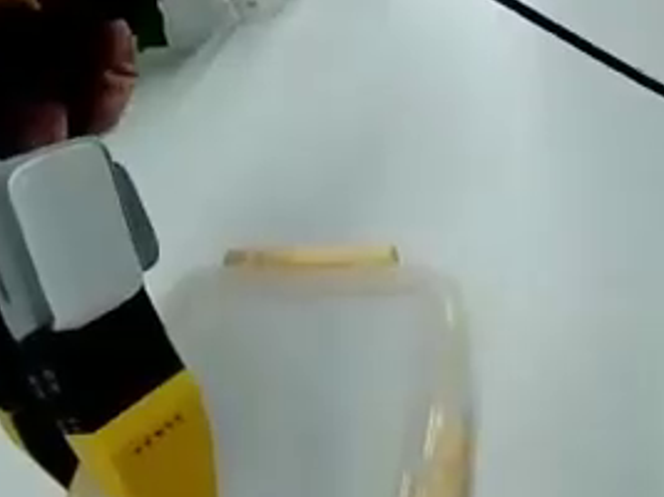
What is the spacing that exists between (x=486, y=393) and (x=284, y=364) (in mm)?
94

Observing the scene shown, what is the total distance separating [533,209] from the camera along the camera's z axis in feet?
0.81

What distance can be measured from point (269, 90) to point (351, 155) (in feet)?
0.45

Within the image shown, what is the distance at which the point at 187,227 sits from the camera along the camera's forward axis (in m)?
0.34

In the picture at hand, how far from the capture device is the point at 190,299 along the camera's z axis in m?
0.29

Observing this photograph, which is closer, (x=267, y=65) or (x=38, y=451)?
(x=38, y=451)

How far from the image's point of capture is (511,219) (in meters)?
0.25

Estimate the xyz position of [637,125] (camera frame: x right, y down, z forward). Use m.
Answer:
(0.173, -0.076, 0.260)

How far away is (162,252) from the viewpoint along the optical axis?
0.33 metres

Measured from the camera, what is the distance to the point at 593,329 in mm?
196

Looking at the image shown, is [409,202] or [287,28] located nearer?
[409,202]

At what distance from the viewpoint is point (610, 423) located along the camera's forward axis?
0.17 meters

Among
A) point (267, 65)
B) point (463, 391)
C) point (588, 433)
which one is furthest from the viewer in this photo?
point (267, 65)

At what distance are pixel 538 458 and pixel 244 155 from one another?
11.04 inches

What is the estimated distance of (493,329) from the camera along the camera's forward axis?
21.4cm

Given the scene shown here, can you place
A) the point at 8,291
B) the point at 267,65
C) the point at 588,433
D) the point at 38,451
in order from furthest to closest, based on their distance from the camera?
1. the point at 267,65
2. the point at 588,433
3. the point at 38,451
4. the point at 8,291

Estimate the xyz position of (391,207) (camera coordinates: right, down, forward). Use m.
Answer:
(0.032, -0.022, 0.282)

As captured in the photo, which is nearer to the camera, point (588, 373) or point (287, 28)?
point (588, 373)

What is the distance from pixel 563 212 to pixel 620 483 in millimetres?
133

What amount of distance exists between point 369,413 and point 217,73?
0.39m

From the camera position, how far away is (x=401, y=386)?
0.21 meters

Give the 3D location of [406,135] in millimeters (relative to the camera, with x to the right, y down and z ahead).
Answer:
(45, -70, 319)

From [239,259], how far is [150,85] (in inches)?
13.39
